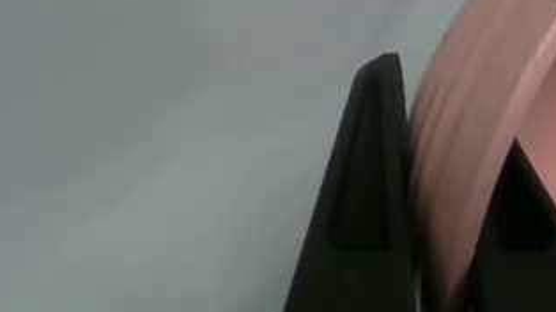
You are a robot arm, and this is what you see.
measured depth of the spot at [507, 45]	0.077 m
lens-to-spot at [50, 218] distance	0.296 m
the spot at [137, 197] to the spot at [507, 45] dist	0.270 m
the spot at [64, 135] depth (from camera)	0.265 m
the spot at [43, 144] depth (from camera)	0.262 m
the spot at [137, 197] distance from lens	0.324 m
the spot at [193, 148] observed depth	0.324 m
